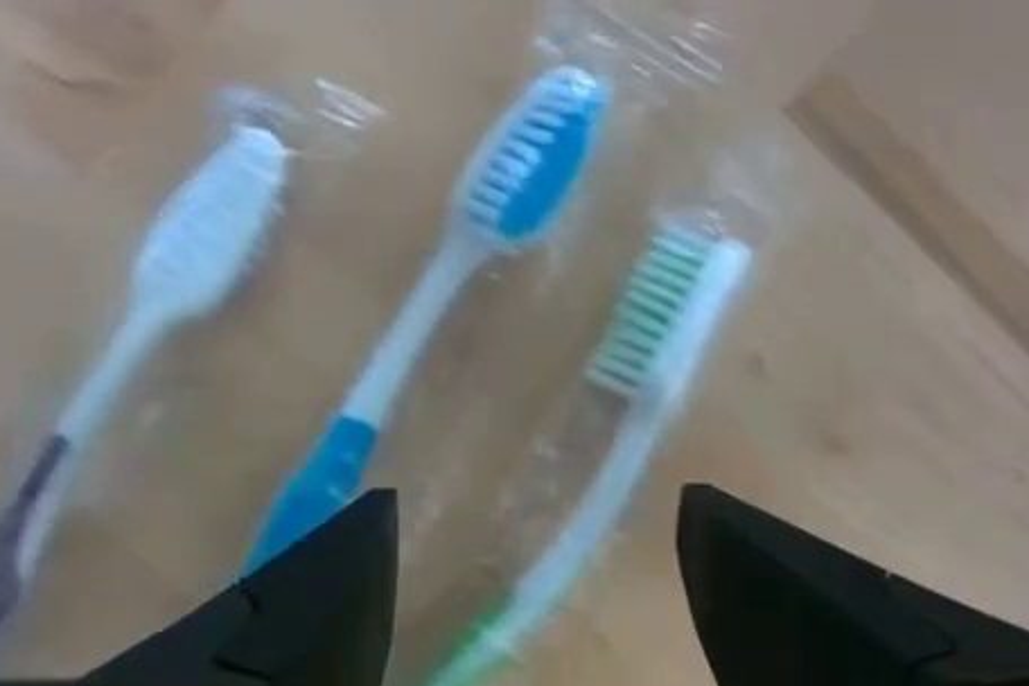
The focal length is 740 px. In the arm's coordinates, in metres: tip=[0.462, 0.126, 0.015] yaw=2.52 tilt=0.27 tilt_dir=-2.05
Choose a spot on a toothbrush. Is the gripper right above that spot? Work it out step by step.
Toothbrush: pixel (535, 150)
Spot straight below the gripper: (548, 497)
Gap right in the image ≈ -0.003 m
Gap up in the image ≈ 0.057 m
Image right, in the arm's axes = (cos(yaw), sin(yaw)) = (cos(2.52), sin(2.52)) = (-0.813, 0.582)
Image up, in the arm's axes = (-sin(yaw), cos(yaw)) = (-0.582, -0.813)
Move = gap right · image right + gap up · image up = -0.003 · (-0.813, 0.582) + 0.057 · (-0.582, -0.813) = (-0.031, -0.048) m
Target = tip + move = (0.462, 0.126) + (-0.031, -0.048) = (0.431, 0.078) m
Distance to move = √((-0.031)² + (-0.048)²) = 0.057 m
Lined up (within 0.02 m)? 0.057 ≥ 0.02, so no
